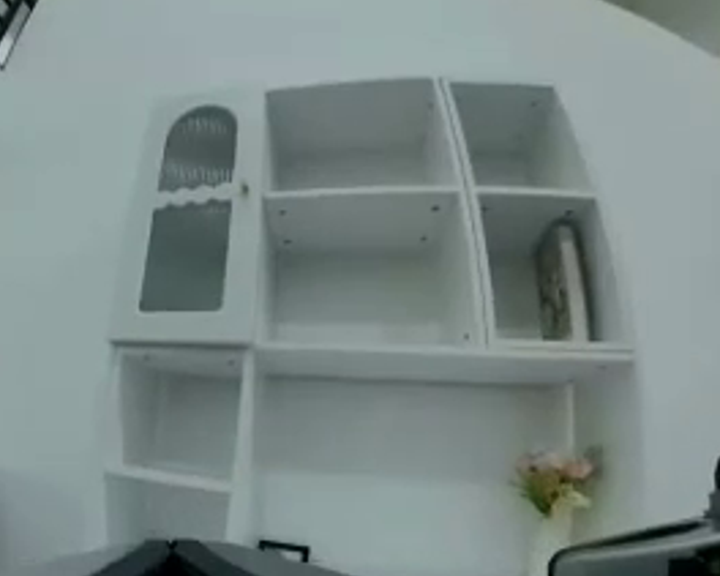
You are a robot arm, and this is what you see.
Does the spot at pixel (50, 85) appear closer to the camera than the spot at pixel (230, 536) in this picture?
No.
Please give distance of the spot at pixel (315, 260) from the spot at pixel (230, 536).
0.681 metres.
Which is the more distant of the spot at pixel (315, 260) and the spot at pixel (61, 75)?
The spot at pixel (61, 75).
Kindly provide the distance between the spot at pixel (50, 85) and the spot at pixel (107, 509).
1.820 metres.
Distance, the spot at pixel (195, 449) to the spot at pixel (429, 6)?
1.705 metres.
